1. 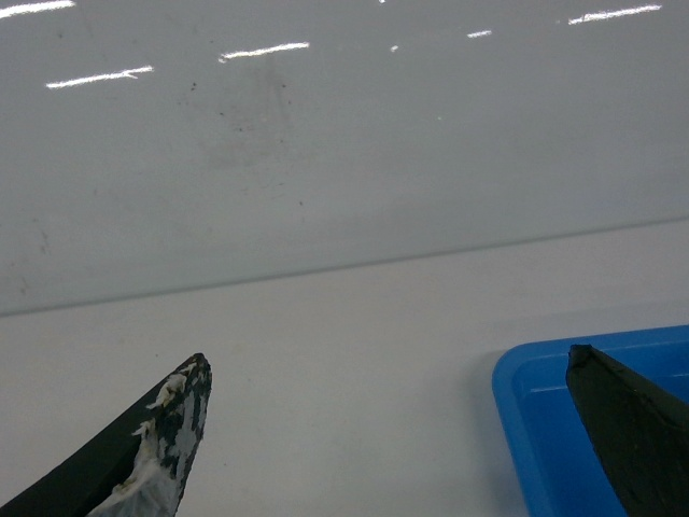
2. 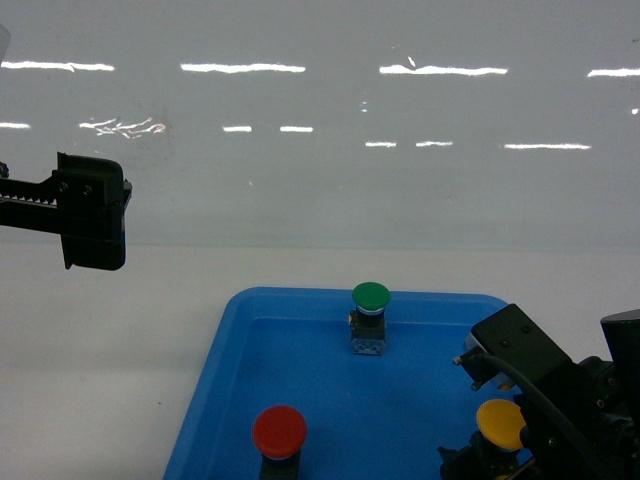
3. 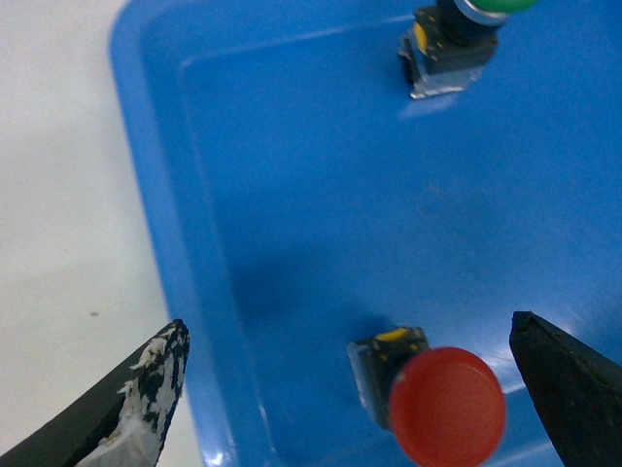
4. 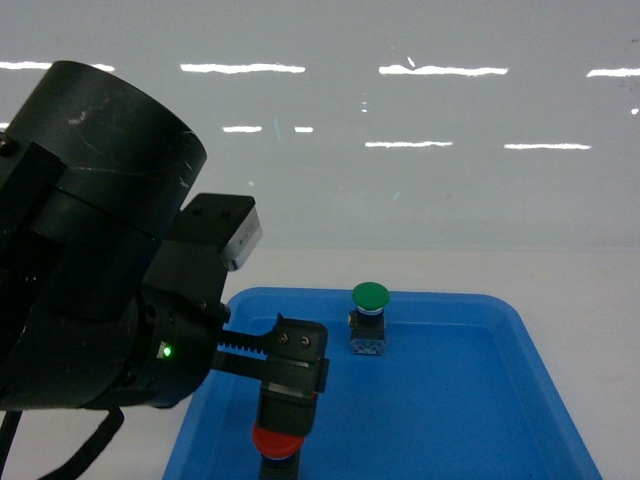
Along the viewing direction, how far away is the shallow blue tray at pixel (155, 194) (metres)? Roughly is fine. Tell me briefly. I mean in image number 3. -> 0.17m, roughly.
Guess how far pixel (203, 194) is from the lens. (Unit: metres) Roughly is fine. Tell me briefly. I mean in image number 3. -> About 0.19m.
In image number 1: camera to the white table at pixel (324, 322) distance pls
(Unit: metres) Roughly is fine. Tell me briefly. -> 0.39m from the camera.
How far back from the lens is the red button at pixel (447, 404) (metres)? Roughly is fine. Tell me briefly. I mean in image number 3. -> 0.12m, roughly.
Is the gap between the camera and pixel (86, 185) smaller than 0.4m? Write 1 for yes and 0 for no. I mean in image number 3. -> 1
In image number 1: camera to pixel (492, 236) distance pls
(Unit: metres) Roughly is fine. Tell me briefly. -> 0.45m or so.
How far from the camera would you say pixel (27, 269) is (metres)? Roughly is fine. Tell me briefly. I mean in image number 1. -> 0.45m from the camera.
